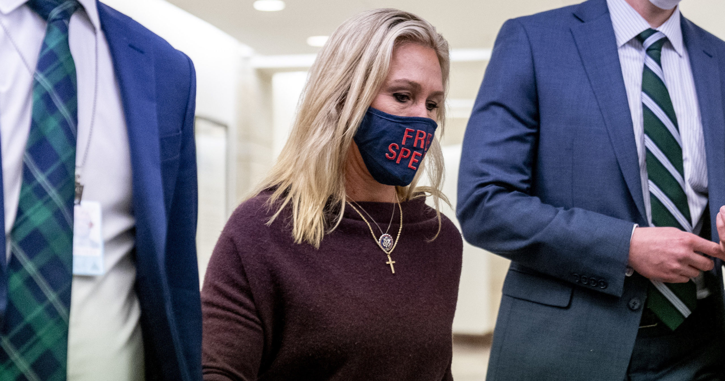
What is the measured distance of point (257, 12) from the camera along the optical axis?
409 cm

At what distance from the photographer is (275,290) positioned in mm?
1264

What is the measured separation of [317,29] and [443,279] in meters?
3.14

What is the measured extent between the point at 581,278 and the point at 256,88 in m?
3.84

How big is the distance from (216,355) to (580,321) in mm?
746

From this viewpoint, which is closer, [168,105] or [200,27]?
[168,105]

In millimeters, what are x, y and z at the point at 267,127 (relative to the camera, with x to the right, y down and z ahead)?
(-705, -462, 4918)

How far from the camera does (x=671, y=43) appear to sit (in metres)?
1.55

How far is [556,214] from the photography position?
1.39 metres

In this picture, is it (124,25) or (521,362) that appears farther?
(521,362)

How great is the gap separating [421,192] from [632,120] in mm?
506

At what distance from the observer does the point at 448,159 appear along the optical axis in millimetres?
5164

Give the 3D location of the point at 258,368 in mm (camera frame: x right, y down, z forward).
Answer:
(-197, 336, 1255)

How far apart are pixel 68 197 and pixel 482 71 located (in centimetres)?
429

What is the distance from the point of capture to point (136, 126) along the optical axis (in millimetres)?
879

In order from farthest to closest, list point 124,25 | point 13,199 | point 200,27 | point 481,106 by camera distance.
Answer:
point 200,27 > point 481,106 > point 124,25 > point 13,199

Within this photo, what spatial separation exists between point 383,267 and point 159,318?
57 centimetres

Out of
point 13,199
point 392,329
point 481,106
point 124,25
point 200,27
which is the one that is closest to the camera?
point 13,199

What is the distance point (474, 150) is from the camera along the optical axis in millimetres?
1514

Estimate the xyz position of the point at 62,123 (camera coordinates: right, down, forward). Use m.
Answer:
(-0.37, -0.08, 0.81)

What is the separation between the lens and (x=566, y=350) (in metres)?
1.38

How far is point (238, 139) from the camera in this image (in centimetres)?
479
